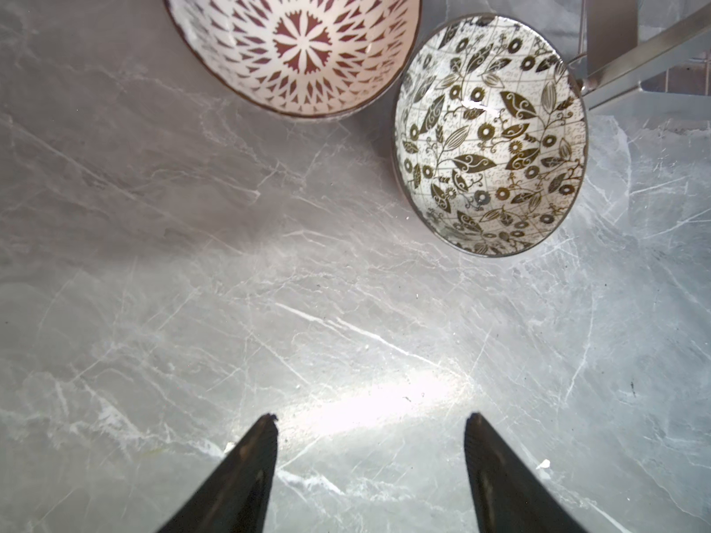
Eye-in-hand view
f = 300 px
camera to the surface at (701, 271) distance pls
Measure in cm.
25.8 cm.
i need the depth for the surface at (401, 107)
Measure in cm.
15.2 cm.
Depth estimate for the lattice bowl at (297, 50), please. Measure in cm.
17.5 cm.
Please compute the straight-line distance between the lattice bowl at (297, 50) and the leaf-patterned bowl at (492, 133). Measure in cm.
13.4 cm.
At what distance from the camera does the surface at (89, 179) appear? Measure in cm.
17.4 cm.
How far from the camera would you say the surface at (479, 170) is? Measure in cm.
20.4 cm.
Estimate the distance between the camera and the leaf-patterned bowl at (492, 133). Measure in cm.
19.9 cm.
